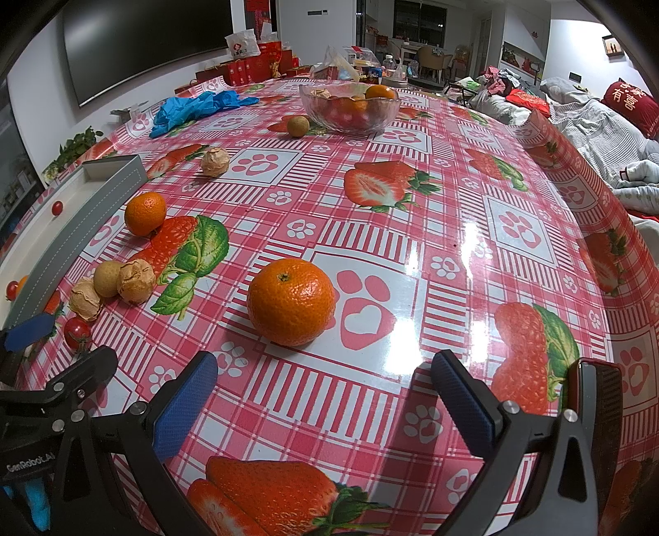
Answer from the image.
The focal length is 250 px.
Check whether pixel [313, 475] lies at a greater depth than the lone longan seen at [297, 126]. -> no
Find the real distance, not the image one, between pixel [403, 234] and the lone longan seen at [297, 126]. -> The distance is about 0.181 m.
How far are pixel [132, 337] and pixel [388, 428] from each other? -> 0.149 m or so.
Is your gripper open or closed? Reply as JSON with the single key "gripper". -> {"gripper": "open"}
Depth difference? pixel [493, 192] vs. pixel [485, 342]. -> Just about 0.085 m.
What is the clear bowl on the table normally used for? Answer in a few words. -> Holding fruit or other food
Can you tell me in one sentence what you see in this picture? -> Black gripper jaws with blue pads reach over a table with a red-and-white strawberry-patterned tablecloth, where oranges, small brown round items, a tray and a clear bowl of fruit sit in a home living area.
